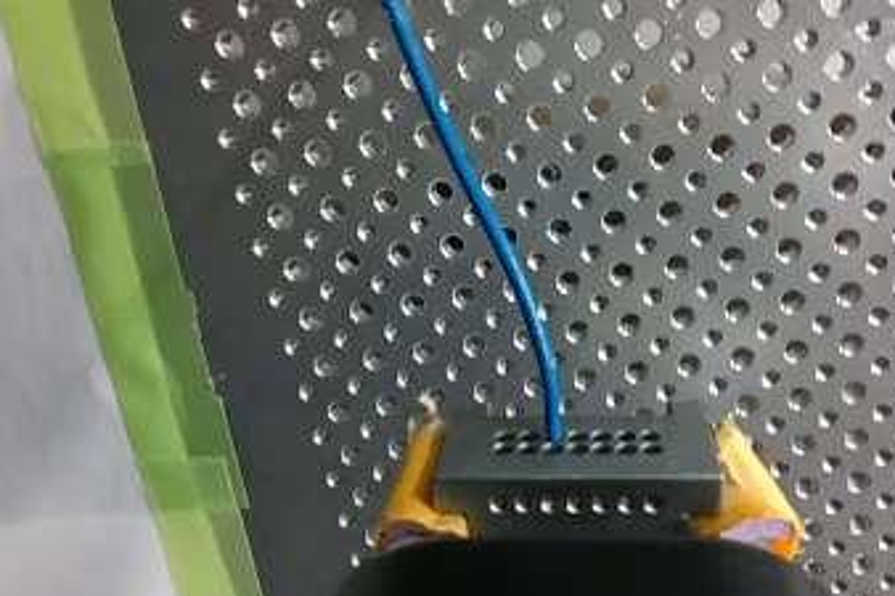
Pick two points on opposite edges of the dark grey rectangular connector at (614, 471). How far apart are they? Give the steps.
Physical size ~ 4.3 cm
Edges: (434, 482), (720, 466)
Size in the image = sqrt((720 - 434)**2 + (482 - 466)**2) = 286 px
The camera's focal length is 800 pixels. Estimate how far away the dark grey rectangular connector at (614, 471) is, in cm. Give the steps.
Depth = focal length * physical size / size in the image = 800 * 4.3 / 286 = 12.0 cm
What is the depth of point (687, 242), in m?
0.289
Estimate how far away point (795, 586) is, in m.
0.084
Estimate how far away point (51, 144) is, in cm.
28.8
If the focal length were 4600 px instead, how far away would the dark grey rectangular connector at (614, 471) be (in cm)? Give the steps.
Depth = focal length * physical size / size in the image = 4600 * 4.3 / 286 = 69.2 cm
